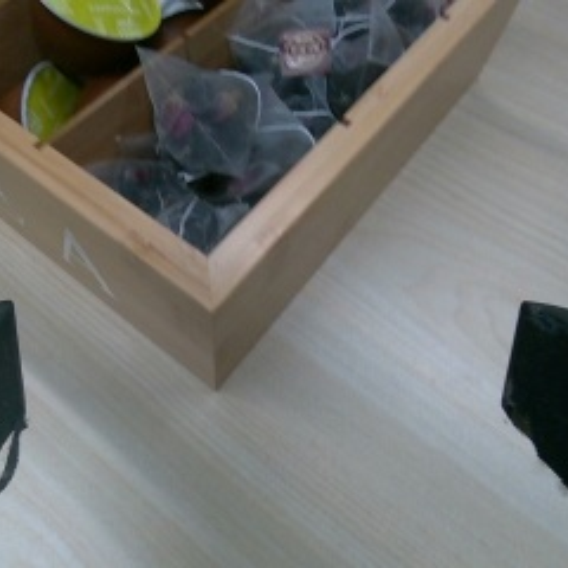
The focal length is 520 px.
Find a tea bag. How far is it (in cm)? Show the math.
Position in the image: (204, 100)
Edges: (179, 161), (203, 70)
Size in the image = √((203 − 179)² + (161 − 70)²) = 94 px
Physical size ≈ 3.4 cm
Depth = focal length × physical size ÷ size in the image = 520 × 3.4 ÷ 94 = 18.8 cm
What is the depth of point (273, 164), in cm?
17.8
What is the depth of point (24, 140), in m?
0.164
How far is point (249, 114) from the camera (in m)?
0.193
